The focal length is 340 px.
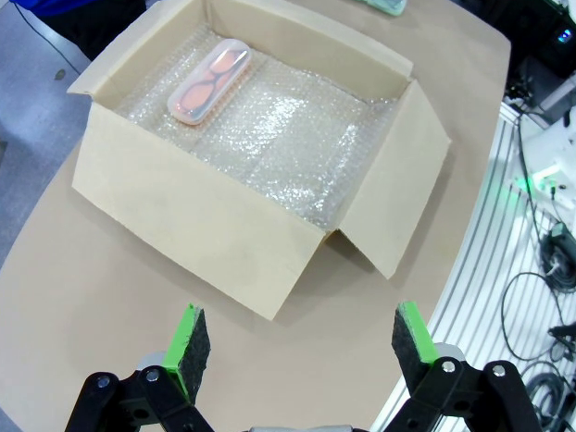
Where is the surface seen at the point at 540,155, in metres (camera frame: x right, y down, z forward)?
(0.599, -0.145, 0.630)

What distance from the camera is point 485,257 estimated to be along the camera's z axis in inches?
24.38

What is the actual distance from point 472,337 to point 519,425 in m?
0.611

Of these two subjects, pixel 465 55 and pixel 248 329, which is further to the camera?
pixel 465 55

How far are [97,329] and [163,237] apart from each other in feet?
0.542

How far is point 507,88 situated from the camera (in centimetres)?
162.0

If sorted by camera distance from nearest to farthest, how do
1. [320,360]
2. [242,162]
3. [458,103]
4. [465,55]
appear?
[320,360] < [242,162] < [458,103] < [465,55]

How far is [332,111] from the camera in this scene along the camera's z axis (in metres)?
0.492

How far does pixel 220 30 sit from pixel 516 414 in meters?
0.604

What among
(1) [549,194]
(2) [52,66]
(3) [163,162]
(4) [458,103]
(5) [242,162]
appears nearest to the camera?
(3) [163,162]

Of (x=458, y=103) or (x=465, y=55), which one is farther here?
(x=465, y=55)

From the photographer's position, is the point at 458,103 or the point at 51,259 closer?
the point at 51,259

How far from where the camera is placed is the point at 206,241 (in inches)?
14.84

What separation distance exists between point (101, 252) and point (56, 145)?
146.6 centimetres

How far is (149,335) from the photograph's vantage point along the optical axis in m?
0.392

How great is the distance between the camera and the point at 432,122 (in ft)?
1.421

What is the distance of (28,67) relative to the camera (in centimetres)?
156.6

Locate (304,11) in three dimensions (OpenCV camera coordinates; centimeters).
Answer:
(2.5, -31.6, 45.2)

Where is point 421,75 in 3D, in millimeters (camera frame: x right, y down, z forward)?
(243, -256, 541)

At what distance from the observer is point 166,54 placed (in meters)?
0.462

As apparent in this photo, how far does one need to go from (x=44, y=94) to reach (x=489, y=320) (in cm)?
227.1

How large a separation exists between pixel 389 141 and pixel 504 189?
478mm

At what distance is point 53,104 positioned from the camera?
1.508 meters
